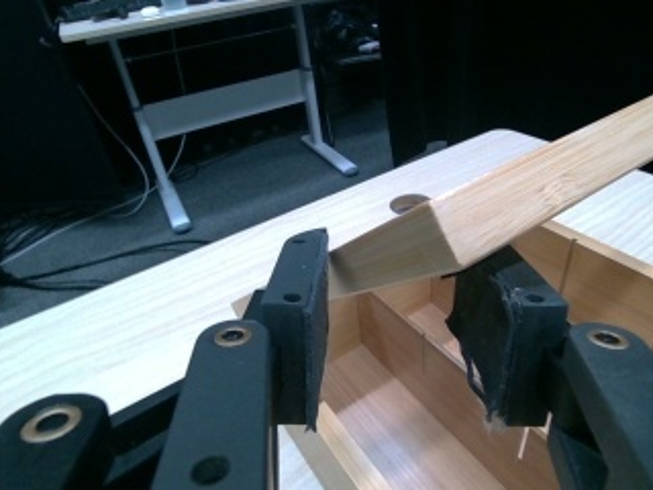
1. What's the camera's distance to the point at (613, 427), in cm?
5.2 centimeters
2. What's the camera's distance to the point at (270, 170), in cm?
225.0 centimeters
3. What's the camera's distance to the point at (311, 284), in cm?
8.1 centimeters
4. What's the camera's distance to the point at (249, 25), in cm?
197.5 centimeters
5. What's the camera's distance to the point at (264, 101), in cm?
217.5 centimeters
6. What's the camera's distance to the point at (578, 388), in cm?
6.3 centimeters
